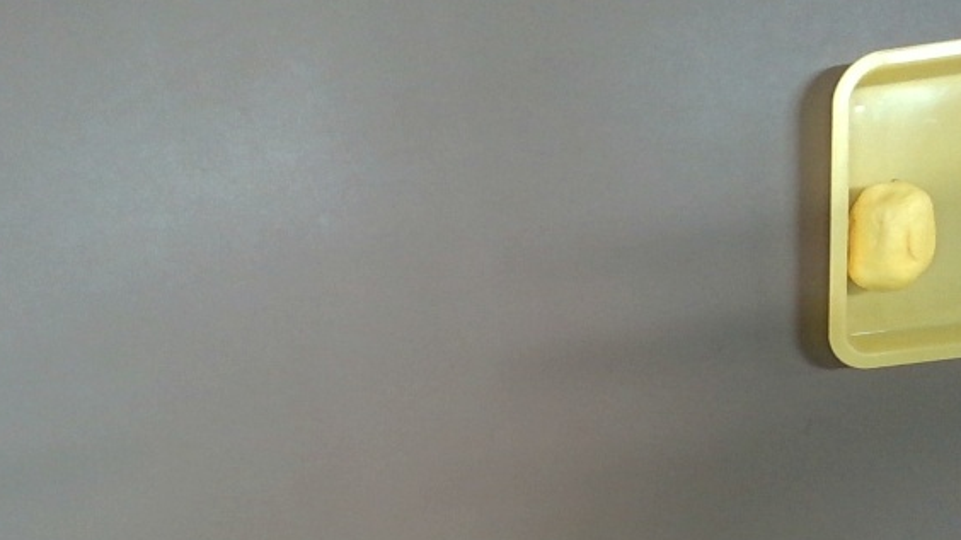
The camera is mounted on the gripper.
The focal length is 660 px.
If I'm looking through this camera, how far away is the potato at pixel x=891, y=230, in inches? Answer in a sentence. In camera coordinates, the potato at pixel x=891, y=230 has a depth of 21.2 in.
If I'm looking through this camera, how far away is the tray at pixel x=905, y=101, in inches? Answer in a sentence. In camera coordinates, the tray at pixel x=905, y=101 has a depth of 21.7 in.
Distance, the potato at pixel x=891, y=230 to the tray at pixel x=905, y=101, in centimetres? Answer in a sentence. Between the potato at pixel x=891, y=230 and the tray at pixel x=905, y=101, the distance is 11.5 cm.
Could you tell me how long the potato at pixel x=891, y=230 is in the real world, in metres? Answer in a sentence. The object referred to as the potato at pixel x=891, y=230 is roughly 0.089 m long.
